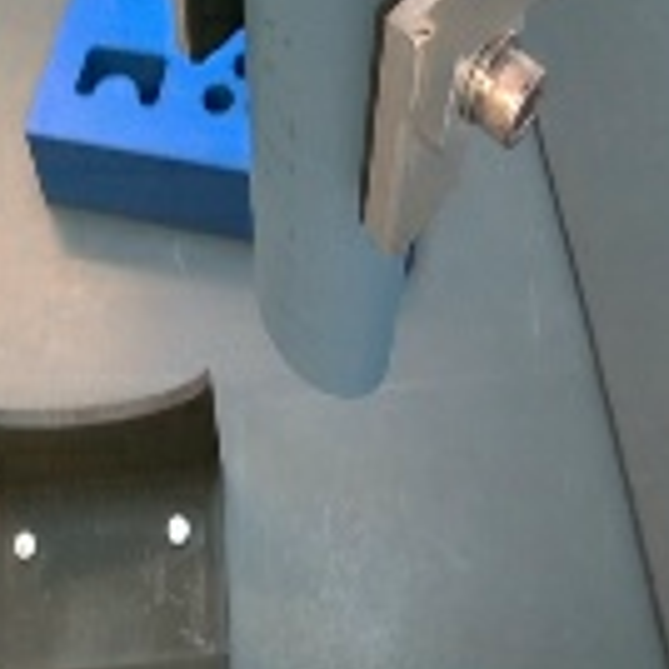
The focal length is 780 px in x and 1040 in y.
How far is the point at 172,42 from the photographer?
18.08 inches

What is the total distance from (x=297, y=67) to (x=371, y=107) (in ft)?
0.044

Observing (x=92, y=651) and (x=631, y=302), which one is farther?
(x=631, y=302)

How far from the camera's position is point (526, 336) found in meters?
0.452

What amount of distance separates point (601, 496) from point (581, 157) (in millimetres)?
155

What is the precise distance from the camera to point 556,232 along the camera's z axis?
48.2 centimetres

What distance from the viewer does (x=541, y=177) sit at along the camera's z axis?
1.630ft

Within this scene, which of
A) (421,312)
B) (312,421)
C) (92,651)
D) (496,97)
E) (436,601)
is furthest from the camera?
(421,312)

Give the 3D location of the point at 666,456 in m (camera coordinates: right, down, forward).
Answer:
(0.163, 0.045, 0.403)

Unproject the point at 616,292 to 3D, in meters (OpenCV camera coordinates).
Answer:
(0.154, -0.018, 0.441)

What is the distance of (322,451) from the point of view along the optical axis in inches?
16.45

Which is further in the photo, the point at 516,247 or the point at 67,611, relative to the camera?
the point at 516,247

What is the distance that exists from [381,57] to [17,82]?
46.2 centimetres

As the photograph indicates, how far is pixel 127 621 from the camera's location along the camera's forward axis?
1.217 ft

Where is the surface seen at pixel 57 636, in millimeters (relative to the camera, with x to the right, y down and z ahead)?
(-131, 107, 366)

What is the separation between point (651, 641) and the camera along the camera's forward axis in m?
0.392

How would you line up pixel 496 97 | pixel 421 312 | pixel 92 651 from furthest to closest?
pixel 421 312, pixel 92 651, pixel 496 97

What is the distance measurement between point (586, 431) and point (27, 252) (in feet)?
1.078

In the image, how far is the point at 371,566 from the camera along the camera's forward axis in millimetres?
397

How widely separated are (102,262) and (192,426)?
129 millimetres

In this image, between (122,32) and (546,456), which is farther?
(122,32)

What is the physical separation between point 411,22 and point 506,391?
0.346 m

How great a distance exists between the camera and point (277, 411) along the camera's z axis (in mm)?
425
